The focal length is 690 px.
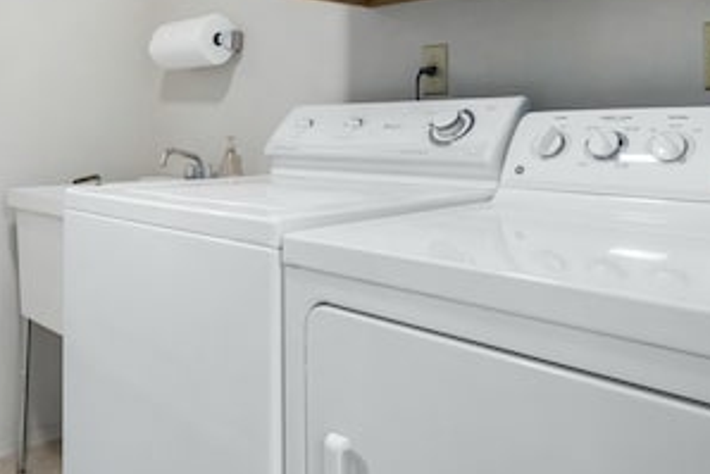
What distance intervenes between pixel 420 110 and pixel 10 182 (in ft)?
4.74

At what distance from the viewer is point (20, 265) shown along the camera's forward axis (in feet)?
6.95

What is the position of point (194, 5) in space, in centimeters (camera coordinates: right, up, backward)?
(-57, 81, -228)

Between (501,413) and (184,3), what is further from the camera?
(184,3)

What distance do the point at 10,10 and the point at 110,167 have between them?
665 millimetres

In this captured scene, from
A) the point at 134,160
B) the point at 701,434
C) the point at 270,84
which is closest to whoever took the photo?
the point at 701,434

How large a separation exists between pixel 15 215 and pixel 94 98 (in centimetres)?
50

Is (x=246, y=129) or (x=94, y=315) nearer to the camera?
(x=94, y=315)

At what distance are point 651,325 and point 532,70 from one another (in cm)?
98

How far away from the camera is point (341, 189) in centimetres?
144

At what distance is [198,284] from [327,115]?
30.0 inches

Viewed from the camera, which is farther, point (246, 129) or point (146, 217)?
point (246, 129)

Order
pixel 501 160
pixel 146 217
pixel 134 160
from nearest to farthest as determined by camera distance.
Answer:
pixel 146 217 < pixel 501 160 < pixel 134 160

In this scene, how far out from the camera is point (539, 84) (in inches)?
59.1

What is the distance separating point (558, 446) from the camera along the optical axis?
2.33ft

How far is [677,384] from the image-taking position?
65 cm

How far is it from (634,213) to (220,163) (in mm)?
1431

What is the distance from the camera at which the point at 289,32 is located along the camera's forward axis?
6.54 ft

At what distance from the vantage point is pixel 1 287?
2.18 metres

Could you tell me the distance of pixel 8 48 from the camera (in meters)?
2.08

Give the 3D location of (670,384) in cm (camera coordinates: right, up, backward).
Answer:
(26, -12, -65)

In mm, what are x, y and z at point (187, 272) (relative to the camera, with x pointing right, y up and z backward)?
(-260, -52, -1042)

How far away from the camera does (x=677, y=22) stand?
1324mm
